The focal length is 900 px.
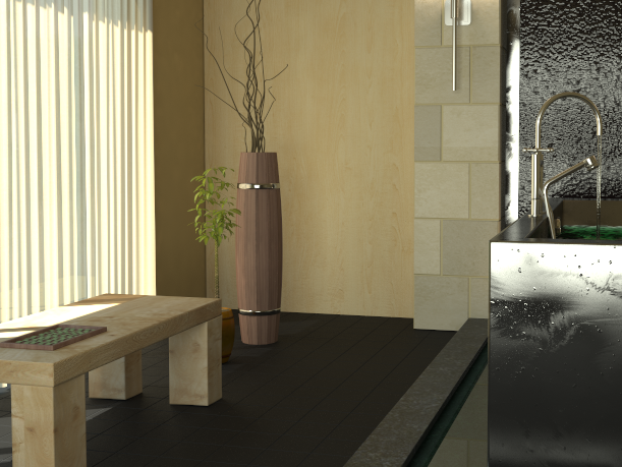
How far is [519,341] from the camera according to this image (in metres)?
2.40

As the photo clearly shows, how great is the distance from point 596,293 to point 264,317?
251 centimetres

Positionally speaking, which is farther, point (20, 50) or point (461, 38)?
point (461, 38)

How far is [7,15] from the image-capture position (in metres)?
3.76

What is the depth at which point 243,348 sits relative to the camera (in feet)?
14.9

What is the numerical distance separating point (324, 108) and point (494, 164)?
45.3 inches

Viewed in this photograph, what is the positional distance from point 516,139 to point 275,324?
1.69m

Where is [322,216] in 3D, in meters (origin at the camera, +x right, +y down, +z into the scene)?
(0.07, -0.10, 5.41)

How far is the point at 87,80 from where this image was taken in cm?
434

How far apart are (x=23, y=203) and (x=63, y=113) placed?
1.60 feet

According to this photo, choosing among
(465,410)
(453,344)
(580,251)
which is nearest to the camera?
(580,251)

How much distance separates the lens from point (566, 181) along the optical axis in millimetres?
4632

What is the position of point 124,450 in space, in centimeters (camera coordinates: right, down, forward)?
(-61, 71, 307)

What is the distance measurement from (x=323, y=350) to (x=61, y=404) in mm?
2002

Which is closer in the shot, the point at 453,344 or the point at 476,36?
the point at 453,344

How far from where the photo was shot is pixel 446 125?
479 cm

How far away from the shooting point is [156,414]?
3462 millimetres

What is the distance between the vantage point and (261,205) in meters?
4.55

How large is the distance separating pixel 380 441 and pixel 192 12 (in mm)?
3363

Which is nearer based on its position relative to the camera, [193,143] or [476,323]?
[476,323]

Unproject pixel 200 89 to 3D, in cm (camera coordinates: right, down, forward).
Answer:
(-67, -88, 554)

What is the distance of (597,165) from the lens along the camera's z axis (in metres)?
3.19

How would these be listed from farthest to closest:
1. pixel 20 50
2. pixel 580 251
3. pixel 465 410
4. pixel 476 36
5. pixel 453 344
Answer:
1. pixel 476 36
2. pixel 453 344
3. pixel 20 50
4. pixel 465 410
5. pixel 580 251
